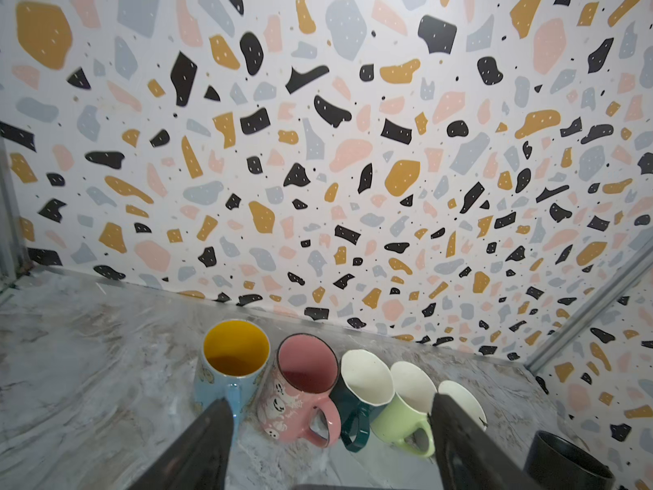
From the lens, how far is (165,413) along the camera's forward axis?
0.360 m

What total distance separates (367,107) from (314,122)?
0.275 ft

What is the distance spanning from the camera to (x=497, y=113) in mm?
450

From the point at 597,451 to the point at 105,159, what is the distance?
113.8 centimetres

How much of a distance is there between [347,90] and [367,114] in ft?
0.150

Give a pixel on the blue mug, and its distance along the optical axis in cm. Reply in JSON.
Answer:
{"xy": [234, 360], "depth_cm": 39.1}

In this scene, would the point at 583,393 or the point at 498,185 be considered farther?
the point at 583,393

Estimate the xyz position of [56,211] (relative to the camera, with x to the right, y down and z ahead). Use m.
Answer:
(-0.428, -0.049, 0.449)

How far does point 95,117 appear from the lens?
1.290 feet

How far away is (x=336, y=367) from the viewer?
14.45 inches

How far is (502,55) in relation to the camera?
413mm

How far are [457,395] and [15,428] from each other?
0.580 meters

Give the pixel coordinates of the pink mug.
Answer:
[306,381]

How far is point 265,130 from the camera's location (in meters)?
0.425

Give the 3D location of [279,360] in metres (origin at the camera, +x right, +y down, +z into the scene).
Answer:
(-0.059, 0.136, 0.341)

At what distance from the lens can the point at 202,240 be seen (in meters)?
0.501

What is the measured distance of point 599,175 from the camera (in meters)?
0.521

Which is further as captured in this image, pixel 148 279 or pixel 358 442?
pixel 148 279

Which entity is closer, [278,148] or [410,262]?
[278,148]
